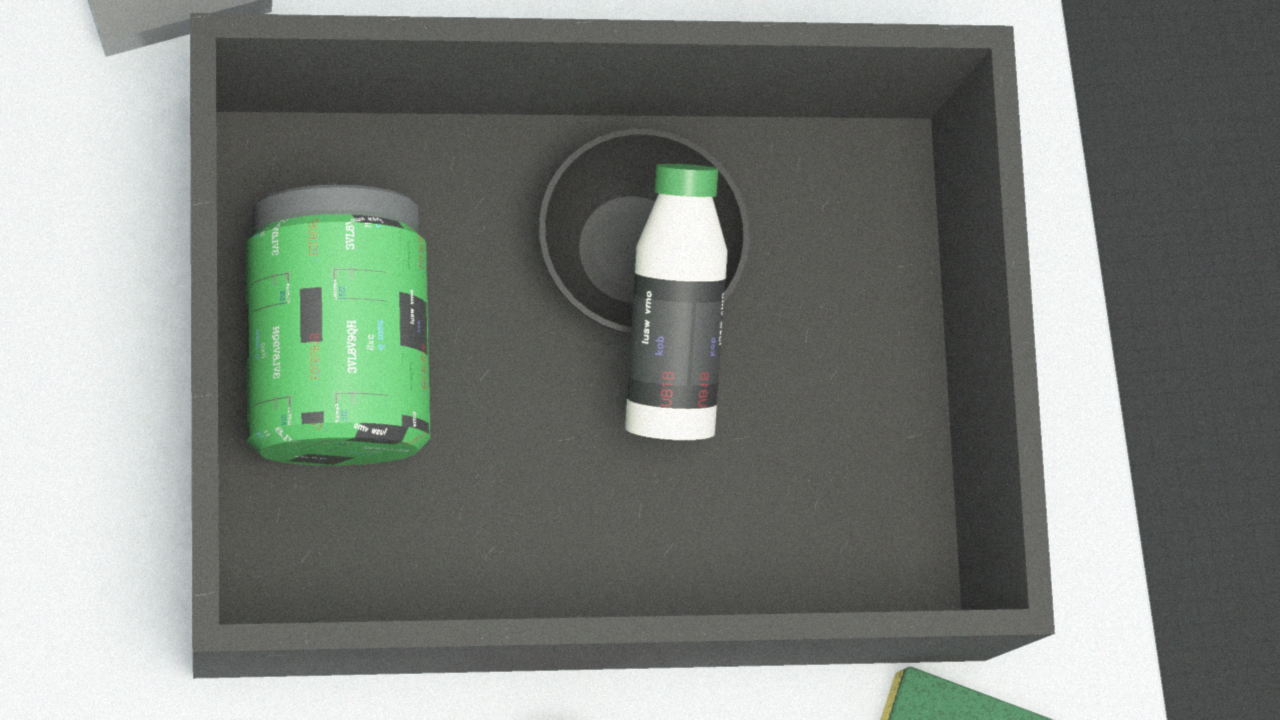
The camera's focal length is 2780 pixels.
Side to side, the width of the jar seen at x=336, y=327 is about 0.09 m.
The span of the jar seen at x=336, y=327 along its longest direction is 0.14 m.
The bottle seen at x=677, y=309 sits 1.34 m from the camera.
